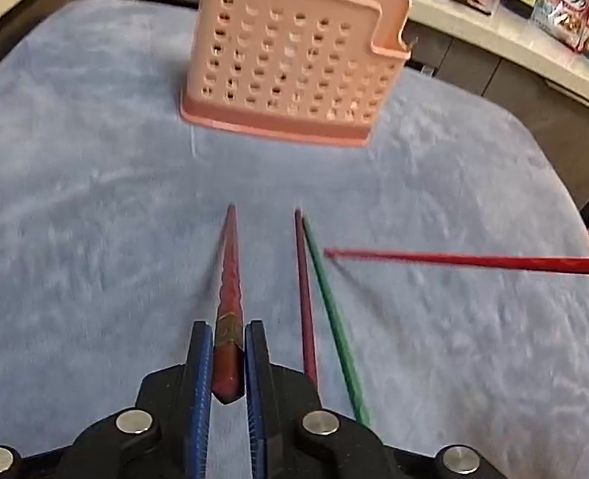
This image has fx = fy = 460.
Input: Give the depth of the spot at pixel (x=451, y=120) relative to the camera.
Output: around 21.5 inches
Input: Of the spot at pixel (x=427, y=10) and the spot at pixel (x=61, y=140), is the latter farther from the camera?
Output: nope
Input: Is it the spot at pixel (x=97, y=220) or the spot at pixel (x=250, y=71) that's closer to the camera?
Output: the spot at pixel (x=97, y=220)
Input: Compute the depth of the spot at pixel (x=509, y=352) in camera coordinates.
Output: around 13.0 inches
